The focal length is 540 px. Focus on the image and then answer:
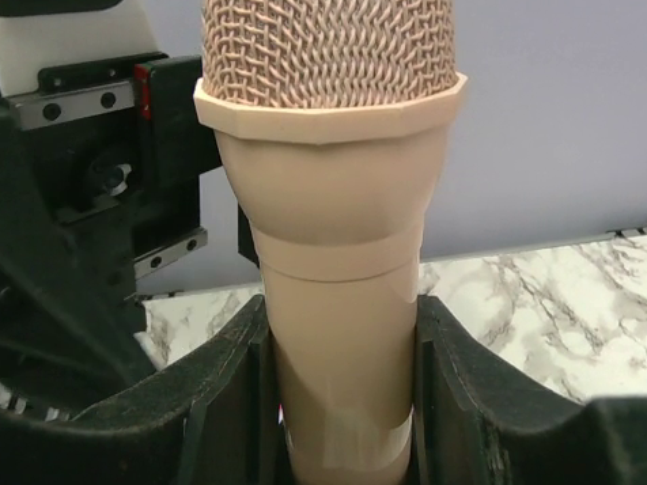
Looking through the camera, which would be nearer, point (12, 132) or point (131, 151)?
point (12, 132)

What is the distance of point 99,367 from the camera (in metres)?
0.170

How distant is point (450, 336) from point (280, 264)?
0.118 feet

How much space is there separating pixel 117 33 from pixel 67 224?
7.2cm

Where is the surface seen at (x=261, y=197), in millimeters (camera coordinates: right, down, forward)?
(-10, -7, 90)

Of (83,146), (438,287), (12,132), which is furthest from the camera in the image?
(438,287)

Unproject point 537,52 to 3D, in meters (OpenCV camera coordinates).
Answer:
(0.235, -0.209, 0.563)

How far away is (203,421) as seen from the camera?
2.88 inches

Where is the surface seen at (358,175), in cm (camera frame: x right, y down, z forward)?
(0.6, -1.0, 8.3)

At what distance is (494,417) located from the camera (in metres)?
0.063

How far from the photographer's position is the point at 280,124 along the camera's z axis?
79 mm

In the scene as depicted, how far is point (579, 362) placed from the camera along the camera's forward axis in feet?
1.718

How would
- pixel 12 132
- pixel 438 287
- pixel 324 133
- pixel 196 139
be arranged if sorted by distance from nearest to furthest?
pixel 324 133 < pixel 12 132 < pixel 196 139 < pixel 438 287

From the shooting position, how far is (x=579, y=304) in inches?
22.88

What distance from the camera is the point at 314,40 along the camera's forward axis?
0.077 metres

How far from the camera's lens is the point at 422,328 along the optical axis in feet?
0.370

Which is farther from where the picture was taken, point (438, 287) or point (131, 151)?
point (438, 287)

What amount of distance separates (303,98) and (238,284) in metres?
0.674

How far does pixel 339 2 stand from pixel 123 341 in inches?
5.14

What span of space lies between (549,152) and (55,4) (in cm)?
58.9

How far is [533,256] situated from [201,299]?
0.423 meters

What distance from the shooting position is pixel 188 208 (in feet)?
0.843

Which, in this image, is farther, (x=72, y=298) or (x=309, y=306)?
(x=72, y=298)
